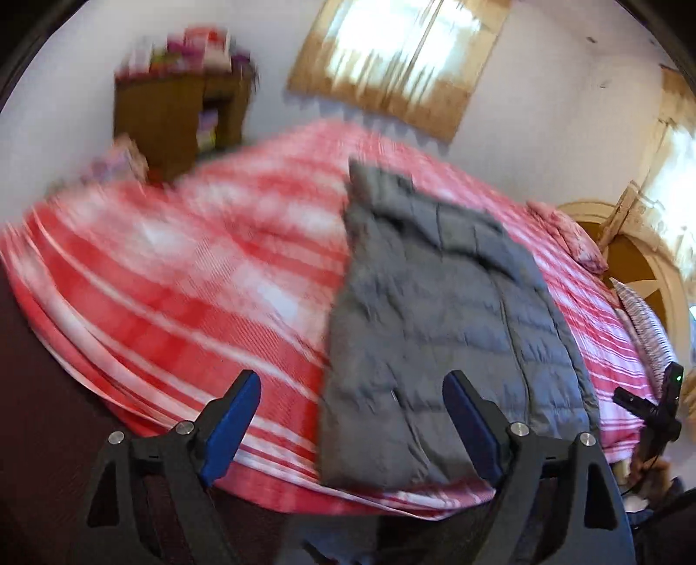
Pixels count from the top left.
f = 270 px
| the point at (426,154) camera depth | 1.304 meters. |
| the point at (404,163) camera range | 0.890 meters. |
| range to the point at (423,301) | 0.284 meters. |
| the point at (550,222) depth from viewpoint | 1.195 meters. |
